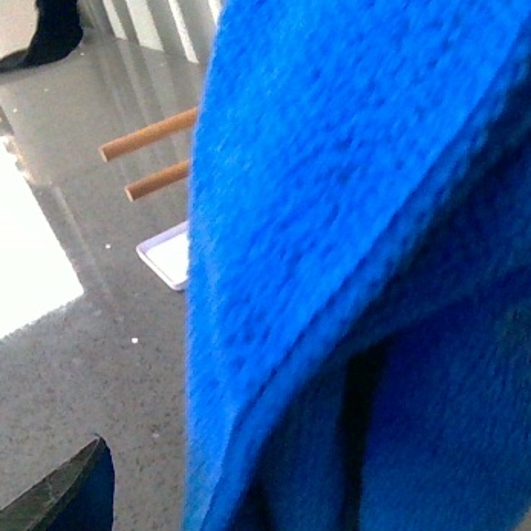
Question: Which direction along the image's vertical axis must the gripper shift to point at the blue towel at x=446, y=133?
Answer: up

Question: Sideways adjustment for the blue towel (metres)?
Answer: right 0.006

